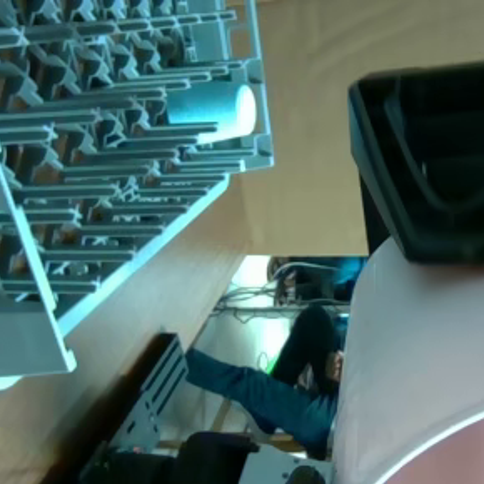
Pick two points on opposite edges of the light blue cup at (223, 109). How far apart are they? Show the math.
Real size ≈ 10.2 cm
Edges: (168, 119), (254, 105)
Size in pixels = sqrt((254 - 168)^2 + (119 - 105)^2) = 87 px
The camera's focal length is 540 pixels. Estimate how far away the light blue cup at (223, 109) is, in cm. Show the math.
Depth = focal length * real size / size in pixels = 540 * 10.2 / 87 = 63.3 cm
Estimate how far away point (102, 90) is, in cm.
50.0
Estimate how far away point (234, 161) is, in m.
0.722
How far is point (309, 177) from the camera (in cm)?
89.4
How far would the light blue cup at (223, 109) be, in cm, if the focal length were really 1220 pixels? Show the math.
Depth = focal length * real size / size in pixels = 1220 * 10.2 / 87 = 143.0 cm
